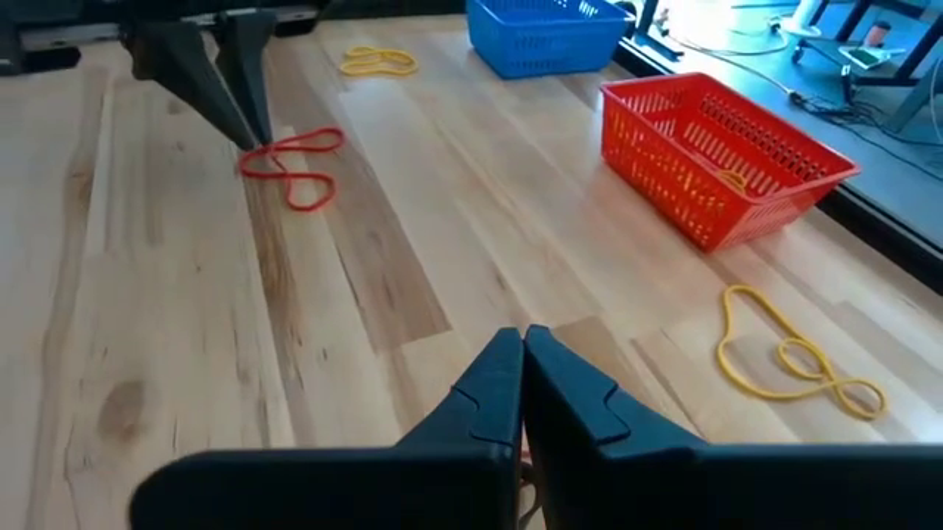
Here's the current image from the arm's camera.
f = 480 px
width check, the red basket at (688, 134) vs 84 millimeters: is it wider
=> Yes
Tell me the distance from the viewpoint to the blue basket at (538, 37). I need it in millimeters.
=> 456 millimeters
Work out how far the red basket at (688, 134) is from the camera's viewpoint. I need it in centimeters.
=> 41.8 centimeters
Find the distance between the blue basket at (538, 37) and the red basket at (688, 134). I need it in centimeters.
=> 16.8 centimeters
